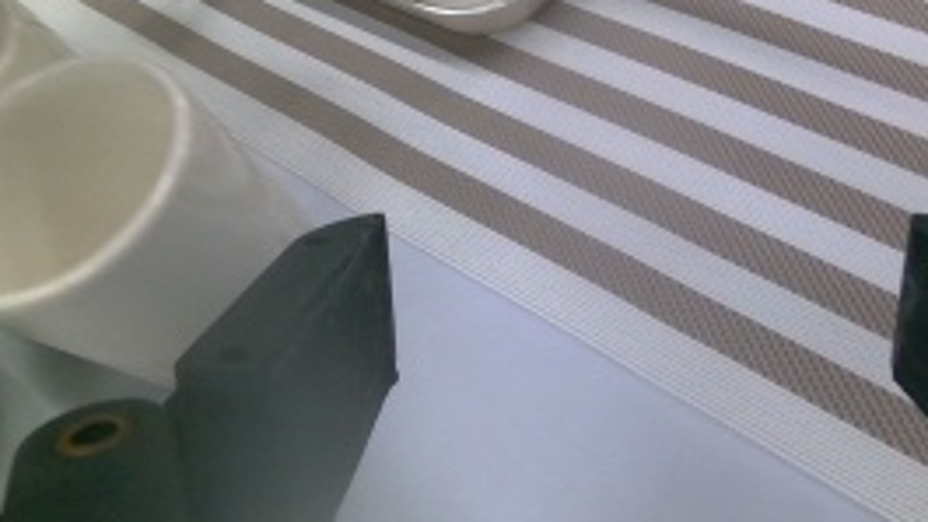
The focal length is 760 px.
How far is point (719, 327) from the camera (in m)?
0.188
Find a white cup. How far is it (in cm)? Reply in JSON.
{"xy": [89, 141], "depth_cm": 18.4}
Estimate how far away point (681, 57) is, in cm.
22.9
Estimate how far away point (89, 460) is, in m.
0.061
